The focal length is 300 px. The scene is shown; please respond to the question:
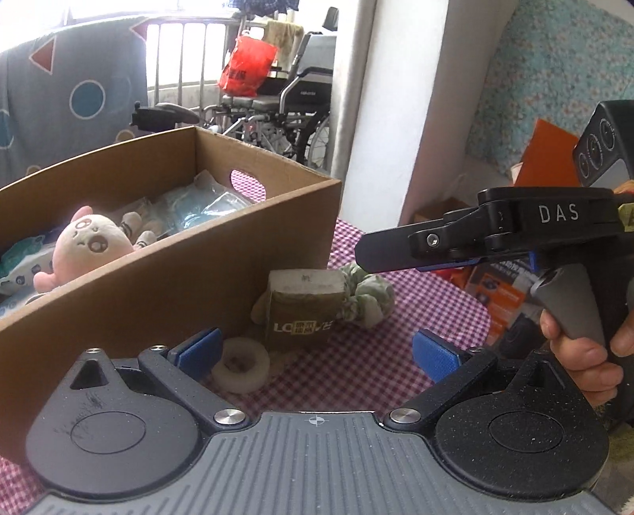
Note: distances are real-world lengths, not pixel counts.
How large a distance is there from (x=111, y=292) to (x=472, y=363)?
0.162m

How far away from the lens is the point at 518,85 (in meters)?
0.893

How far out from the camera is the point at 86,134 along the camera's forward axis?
108.0 cm

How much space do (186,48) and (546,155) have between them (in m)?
1.760

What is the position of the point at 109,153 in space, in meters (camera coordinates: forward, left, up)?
(0.291, 0.264, 0.136)

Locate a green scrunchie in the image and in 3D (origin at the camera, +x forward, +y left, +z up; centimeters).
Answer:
(367, 295), at (25.2, -4.2, -3.0)

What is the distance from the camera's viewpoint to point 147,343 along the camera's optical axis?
16.1cm

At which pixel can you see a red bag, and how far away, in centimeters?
[248, 65], 111.6 centimeters

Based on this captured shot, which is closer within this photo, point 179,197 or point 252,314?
point 252,314

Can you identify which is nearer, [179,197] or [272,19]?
[179,197]

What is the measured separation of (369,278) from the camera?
0.267m

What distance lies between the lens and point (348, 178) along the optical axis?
1.120 m

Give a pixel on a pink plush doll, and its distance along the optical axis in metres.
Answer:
[93, 244], 0.200 metres

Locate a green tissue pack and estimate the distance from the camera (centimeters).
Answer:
(303, 313), 20.7 centimeters

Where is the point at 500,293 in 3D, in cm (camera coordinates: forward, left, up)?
(71.2, -50.8, -9.1)

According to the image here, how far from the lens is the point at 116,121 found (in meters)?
1.174

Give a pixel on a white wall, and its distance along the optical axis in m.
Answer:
[396, 99], 0.844 m

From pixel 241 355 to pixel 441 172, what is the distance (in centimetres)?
110.2

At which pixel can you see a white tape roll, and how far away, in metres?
[240, 367], 0.210 metres

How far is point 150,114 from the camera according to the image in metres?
0.962

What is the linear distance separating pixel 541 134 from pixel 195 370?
67.1 centimetres

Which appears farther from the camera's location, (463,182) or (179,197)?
(463,182)

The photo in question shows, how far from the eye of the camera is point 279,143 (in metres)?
1.248
